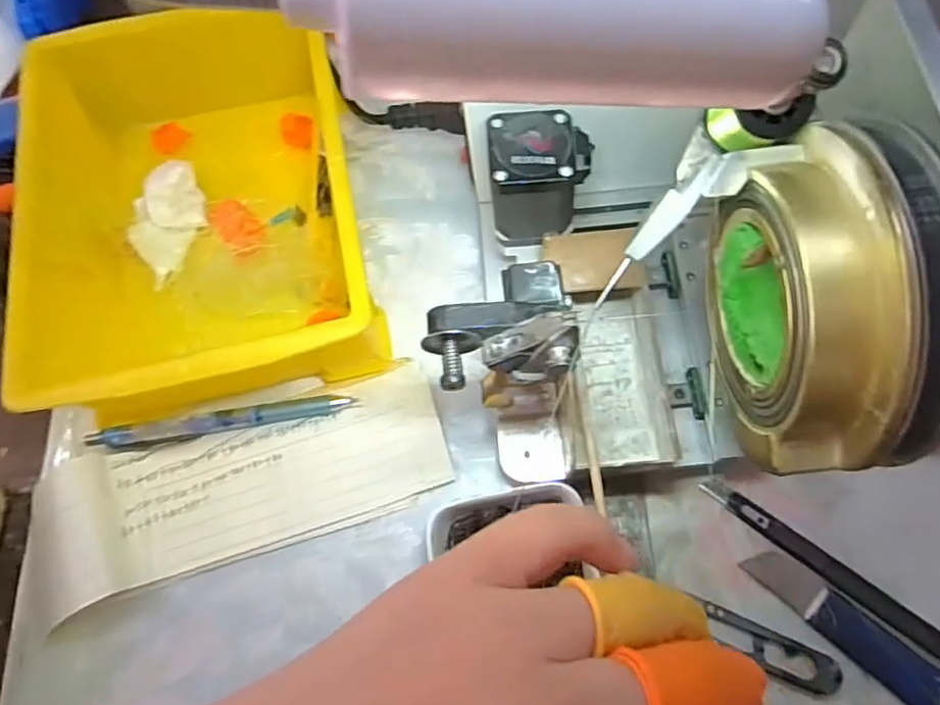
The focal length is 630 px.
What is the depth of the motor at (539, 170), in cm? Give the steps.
Opposite edges: (539, 110), (539, 245)
True span across the view ≈ 6.9 cm
Apparent span = 245 - 110 = 135 px
Distance from the camera = focal length * true span / apparent span = 630 * 6.9 / 135 = 32.2 cm
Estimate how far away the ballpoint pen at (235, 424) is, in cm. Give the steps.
Opposite edges: (88, 446), (353, 401)
True span across the view ≈ 15.1 cm
Apparent span = sqrt((353 - 88)^2 + (446 - 401)^2) = 269 px
Distance from the camera = focal length * true span / apparent span = 630 * 15.1 / 269 = 35.4 cm
